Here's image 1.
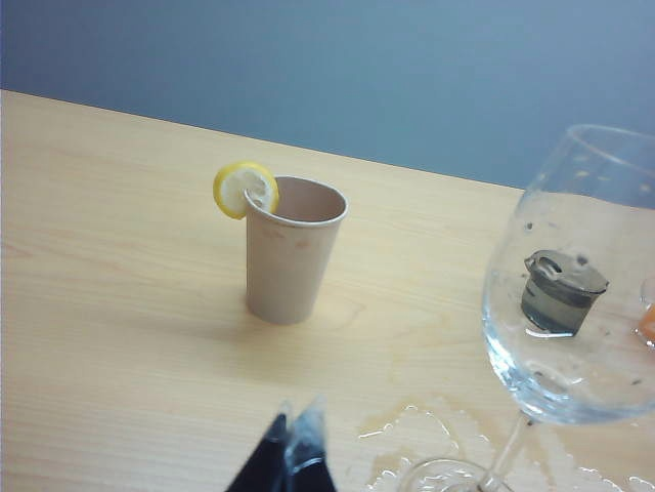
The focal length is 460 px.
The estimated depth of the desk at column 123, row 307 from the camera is 33.2 cm.
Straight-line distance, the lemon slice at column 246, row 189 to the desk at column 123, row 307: 12.3 cm.
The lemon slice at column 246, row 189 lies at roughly 31.9 cm from the camera.
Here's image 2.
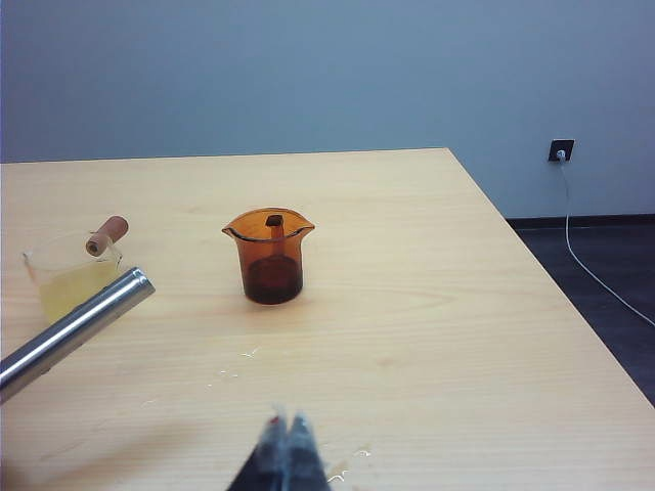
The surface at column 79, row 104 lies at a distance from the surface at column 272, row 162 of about 120.9 cm.
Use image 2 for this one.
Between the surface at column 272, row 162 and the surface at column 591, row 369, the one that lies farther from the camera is the surface at column 272, row 162.
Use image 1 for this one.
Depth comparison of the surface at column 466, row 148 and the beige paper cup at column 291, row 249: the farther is the surface at column 466, row 148.
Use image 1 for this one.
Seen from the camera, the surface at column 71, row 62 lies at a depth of 65.2 cm.
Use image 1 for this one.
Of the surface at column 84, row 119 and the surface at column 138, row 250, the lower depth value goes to the surface at column 138, row 250.
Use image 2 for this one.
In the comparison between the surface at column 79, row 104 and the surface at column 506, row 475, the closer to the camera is the surface at column 506, row 475.
